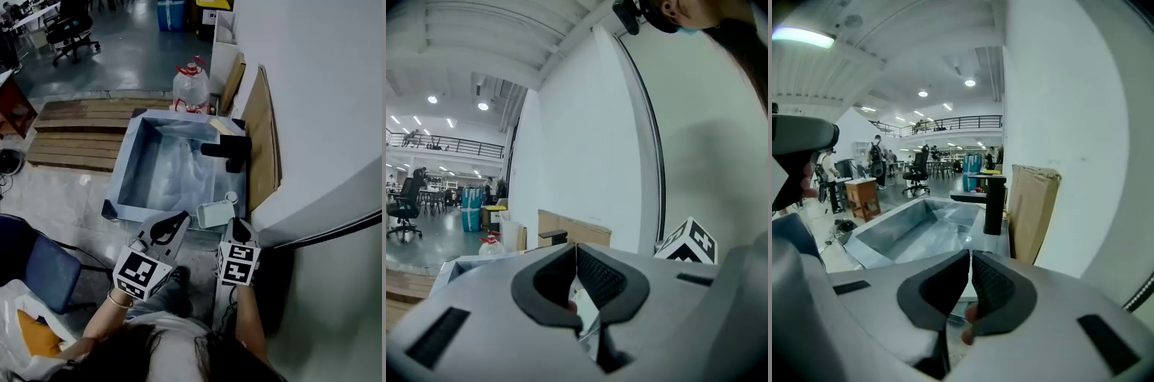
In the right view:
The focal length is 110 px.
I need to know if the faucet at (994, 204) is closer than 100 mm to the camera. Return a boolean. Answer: False
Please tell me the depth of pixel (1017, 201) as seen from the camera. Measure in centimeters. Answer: Around 36.6 cm.
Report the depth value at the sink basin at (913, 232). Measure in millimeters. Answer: 519 mm or so.
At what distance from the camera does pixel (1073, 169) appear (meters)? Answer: It's about 0.090 m away.
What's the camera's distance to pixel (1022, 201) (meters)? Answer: Depth: 0.281 m.
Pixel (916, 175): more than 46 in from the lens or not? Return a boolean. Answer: True
